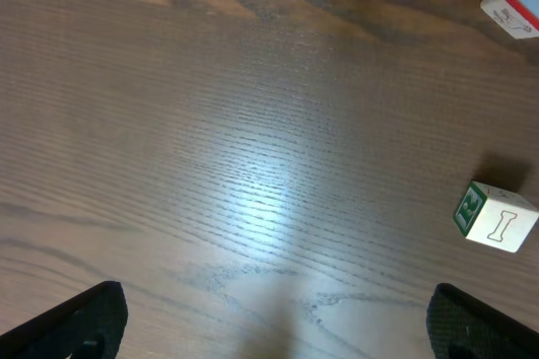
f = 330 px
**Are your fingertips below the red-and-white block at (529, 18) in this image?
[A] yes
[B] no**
[A] yes

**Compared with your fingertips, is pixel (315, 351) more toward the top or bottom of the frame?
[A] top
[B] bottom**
[B] bottom

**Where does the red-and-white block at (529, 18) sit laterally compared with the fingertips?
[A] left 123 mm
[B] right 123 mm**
[B] right 123 mm

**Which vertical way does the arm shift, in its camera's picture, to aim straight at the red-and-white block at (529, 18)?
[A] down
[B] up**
[B] up

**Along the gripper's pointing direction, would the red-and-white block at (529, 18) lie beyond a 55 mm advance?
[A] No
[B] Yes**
[B] Yes

